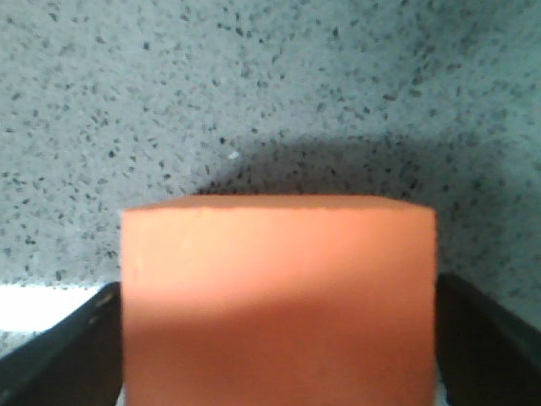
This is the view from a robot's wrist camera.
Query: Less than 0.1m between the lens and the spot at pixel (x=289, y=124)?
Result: no
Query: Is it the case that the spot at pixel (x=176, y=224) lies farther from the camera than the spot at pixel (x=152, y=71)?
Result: no
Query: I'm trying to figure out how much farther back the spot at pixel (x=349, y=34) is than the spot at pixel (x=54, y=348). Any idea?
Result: about 0.064m
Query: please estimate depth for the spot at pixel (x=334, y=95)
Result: about 0.148m
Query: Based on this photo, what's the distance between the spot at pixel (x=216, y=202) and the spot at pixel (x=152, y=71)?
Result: about 0.061m
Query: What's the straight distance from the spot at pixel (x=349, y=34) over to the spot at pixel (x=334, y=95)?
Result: about 0.020m
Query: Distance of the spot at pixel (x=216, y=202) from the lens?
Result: about 0.112m
